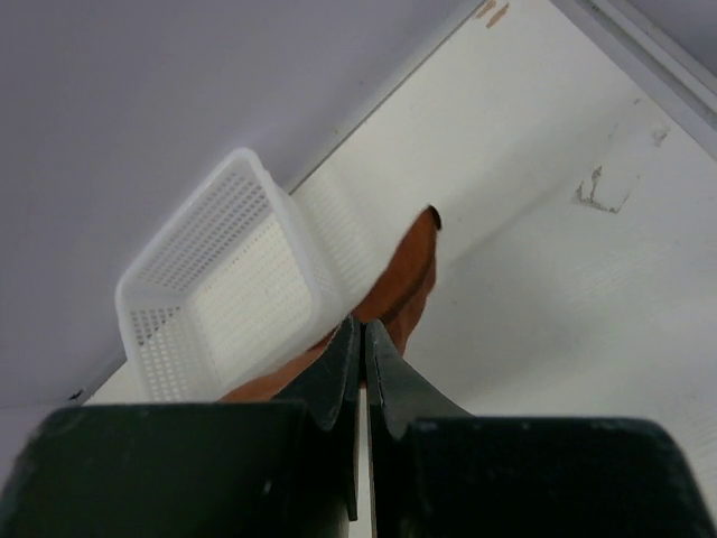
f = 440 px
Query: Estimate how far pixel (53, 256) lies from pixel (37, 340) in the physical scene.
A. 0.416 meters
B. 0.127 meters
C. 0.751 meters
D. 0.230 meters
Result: D
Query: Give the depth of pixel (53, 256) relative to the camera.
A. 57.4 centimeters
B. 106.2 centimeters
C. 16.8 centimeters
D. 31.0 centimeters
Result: A
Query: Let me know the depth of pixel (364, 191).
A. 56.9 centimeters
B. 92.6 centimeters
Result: A
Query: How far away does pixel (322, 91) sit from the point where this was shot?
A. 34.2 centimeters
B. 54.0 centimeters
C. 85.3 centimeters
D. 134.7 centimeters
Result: B
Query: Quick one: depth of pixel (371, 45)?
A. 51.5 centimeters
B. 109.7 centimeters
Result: A
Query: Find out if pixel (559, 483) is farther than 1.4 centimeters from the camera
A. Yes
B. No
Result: A
